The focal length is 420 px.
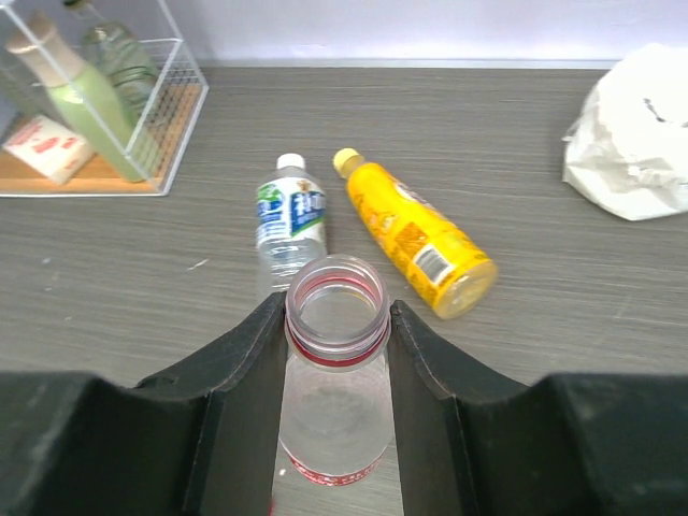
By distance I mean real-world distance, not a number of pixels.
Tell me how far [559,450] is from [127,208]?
58.4 cm

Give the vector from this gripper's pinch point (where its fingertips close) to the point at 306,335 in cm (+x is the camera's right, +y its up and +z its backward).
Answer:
(-1.0, -0.8, 0.8)

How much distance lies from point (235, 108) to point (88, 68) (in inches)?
7.58

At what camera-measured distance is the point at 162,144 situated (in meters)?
0.549

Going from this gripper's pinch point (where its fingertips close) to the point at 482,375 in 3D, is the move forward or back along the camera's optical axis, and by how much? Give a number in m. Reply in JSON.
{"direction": "back", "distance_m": 0.069}

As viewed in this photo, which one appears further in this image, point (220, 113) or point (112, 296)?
point (220, 113)

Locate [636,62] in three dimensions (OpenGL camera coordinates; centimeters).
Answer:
(27.5, 18.4, -39.3)

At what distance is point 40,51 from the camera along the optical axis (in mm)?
389

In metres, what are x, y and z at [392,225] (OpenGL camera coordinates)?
(0.044, 0.030, -0.390)

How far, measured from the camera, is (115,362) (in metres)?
0.435

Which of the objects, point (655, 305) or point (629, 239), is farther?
point (629, 239)

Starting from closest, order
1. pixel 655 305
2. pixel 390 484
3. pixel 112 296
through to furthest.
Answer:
pixel 390 484, pixel 655 305, pixel 112 296

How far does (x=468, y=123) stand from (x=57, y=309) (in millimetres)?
529

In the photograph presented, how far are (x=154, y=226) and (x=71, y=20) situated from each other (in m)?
0.253

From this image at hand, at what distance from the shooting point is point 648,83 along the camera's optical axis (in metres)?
0.379

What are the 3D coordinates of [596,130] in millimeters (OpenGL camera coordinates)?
(231, 117, -385)

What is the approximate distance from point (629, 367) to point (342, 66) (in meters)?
0.501

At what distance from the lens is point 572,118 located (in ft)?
1.596

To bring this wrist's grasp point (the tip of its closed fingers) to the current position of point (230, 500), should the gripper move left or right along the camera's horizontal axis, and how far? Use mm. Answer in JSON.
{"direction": "left", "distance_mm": 18}

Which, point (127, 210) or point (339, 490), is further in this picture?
point (127, 210)

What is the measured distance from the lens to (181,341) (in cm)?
43.5

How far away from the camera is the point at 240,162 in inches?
21.13

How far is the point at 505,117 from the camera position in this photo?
0.502m

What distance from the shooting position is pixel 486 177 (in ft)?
1.532

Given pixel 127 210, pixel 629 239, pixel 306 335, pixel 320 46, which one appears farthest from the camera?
pixel 320 46

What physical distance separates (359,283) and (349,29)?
1.767 feet

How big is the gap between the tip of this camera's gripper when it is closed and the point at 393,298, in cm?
27.6
